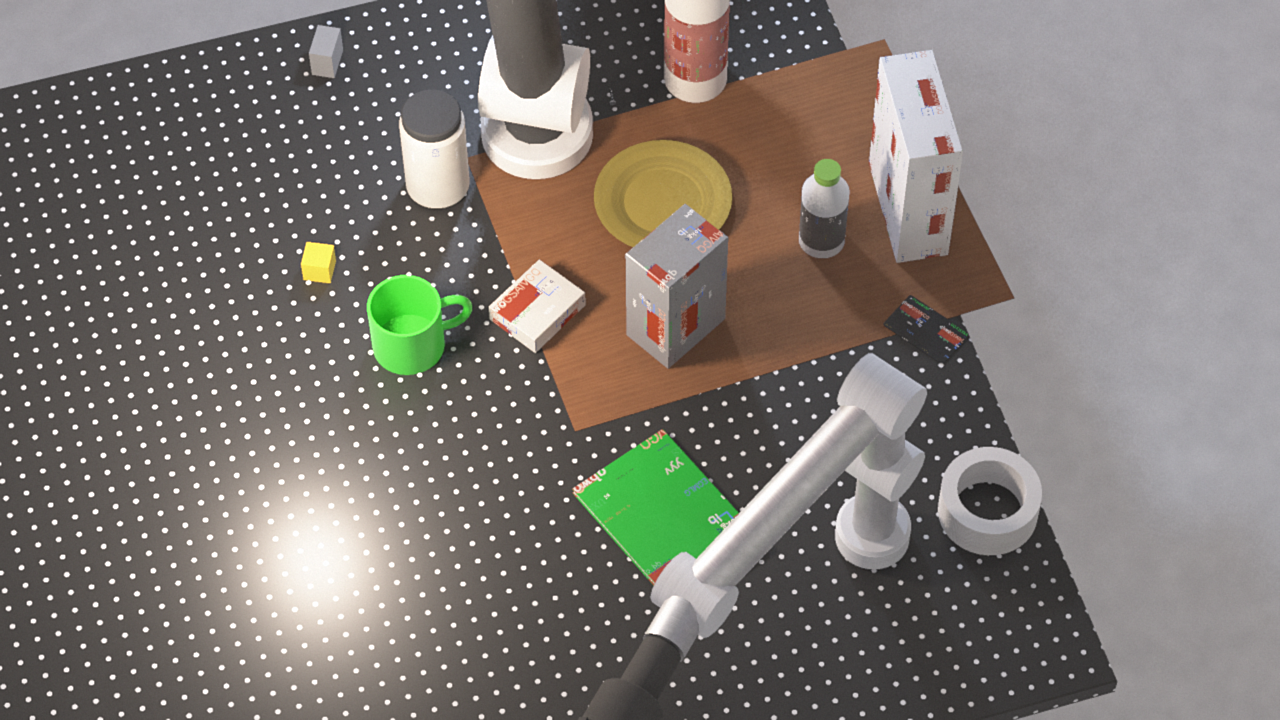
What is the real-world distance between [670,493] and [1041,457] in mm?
1101

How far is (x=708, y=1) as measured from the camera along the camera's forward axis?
3575mm

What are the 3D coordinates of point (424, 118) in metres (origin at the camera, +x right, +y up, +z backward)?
(-0.247, 0.277, -3.543)

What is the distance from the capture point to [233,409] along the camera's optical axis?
3.503 meters

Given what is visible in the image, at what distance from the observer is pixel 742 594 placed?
3.374 meters

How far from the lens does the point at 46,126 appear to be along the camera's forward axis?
371.7cm

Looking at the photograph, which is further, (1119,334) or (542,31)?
(1119,334)

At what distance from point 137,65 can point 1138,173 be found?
1632 millimetres

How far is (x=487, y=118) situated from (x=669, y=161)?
0.222 m

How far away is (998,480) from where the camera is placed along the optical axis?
3442 millimetres

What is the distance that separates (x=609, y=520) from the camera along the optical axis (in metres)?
3.414

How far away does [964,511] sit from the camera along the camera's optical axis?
337.4cm

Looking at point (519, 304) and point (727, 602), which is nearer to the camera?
point (727, 602)

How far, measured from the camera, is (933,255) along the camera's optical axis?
3.607 metres

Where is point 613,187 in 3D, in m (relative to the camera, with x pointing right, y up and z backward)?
(-0.031, 0.204, -3.653)

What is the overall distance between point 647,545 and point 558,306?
319 mm

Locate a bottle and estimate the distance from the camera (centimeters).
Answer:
(824, 211), 353.1 centimeters

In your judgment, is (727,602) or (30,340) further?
(30,340)
